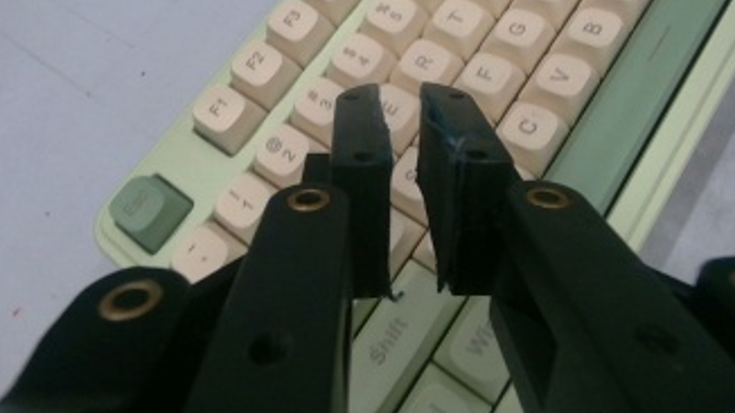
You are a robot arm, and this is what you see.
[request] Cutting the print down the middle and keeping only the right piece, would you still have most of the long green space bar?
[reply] Yes
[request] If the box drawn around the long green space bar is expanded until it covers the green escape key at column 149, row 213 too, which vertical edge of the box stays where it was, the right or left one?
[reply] Right
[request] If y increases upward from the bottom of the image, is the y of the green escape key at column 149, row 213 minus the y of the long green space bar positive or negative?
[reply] Negative
